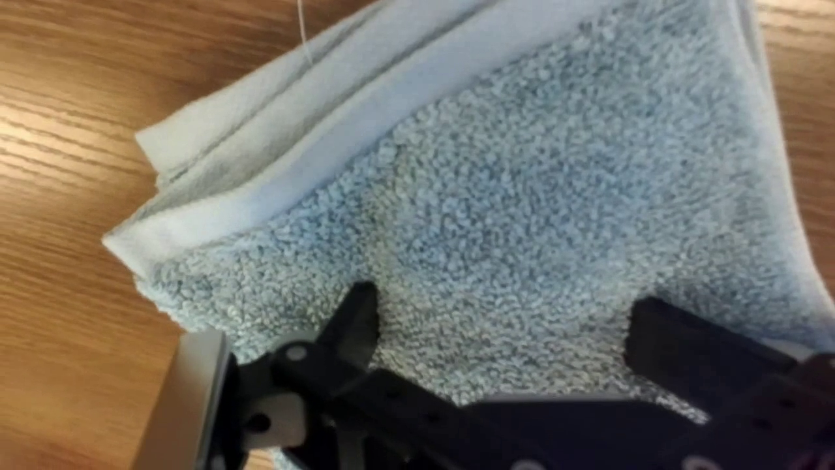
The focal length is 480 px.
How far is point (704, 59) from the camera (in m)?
0.116
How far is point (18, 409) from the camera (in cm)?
21.2
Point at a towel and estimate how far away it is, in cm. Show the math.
Pixel: (537, 178)
Endpoints: (139, 209), (796, 209)
Apparent size = 796 − 139 = 657 px
Real size ≈ 18.3 cm
Distance = focal length × real size / apparent size = 480 × 18.3 / 657 = 13.4 cm
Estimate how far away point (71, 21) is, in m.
0.145
